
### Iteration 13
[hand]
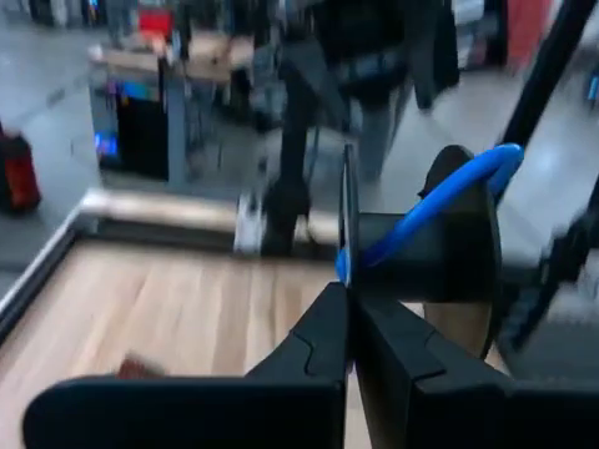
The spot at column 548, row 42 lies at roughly 59.0 cm from the camera.
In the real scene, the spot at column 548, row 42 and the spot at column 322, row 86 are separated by 51.9 cm, point to point.
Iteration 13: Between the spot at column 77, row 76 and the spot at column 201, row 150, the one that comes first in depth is the spot at column 201, row 150.

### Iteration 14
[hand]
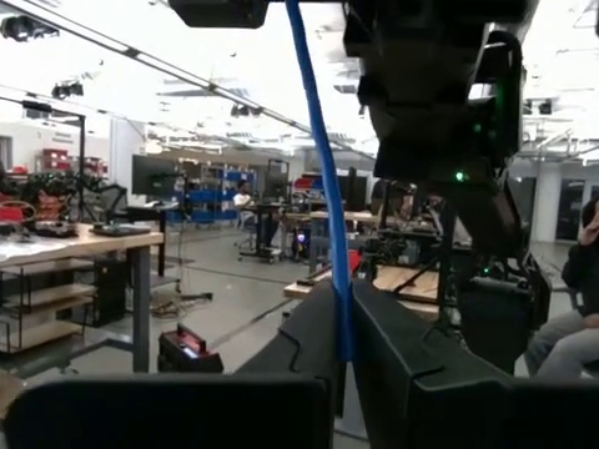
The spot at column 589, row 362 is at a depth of 203.4 cm.
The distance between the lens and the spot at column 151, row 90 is 541.8 cm.
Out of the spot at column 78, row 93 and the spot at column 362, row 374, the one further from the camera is the spot at column 78, row 93.
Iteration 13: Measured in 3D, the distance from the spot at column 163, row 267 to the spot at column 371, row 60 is 55.9 cm.
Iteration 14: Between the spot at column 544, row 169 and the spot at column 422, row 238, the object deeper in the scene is the spot at column 544, row 169.

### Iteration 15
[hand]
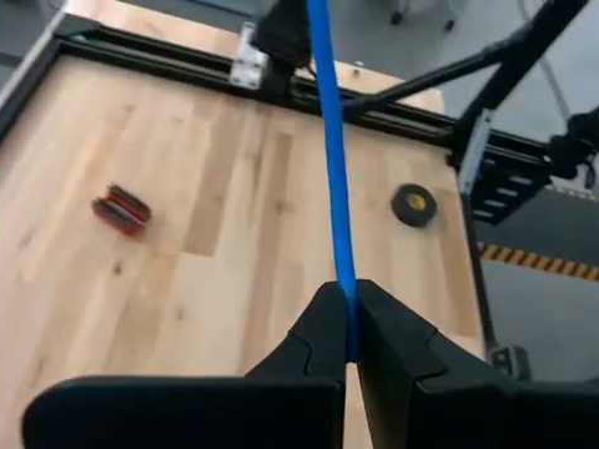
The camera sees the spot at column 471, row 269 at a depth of 65.6 cm.
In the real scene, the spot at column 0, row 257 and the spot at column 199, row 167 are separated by 28.1 cm, point to point.
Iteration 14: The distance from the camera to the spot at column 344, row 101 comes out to 555.8 cm.
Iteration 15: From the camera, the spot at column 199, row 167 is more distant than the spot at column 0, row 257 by 13.9 cm.
